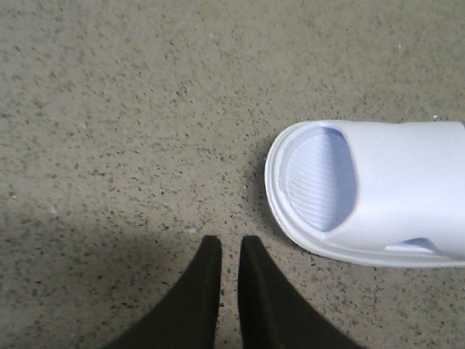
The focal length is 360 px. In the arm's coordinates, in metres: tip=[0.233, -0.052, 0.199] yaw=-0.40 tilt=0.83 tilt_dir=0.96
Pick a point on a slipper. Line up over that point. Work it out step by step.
Slipper: pixel (362, 193)
Going straight down, the gripper lands at: (187, 290)
Gap right in the picture ≈ 0.088 m
Gap up in the picture ≈ 0.051 m
Picture right, in the arm's axes = (cos(yaw), sin(yaw)) = (cos(-0.40), sin(-0.40)) = (0.921, -0.389)
Picture up, in the arm's axes = (-sin(yaw), cos(yaw)) = (0.389, 0.921)
Move = gap right × picture right + gap up × picture up = 0.088 × (0.921, -0.389) + 0.051 × (0.389, 0.921) = (0.101, 0.013) m
New position = tip + move = (0.233, -0.052) + (0.101, 0.013) = (0.334, -0.039) m
Distance to move = √(0.101² + 0.013²) = 0.102 m
Lined up before moving (within 0.02 m)? 0.102 ≥ 0.02, so no
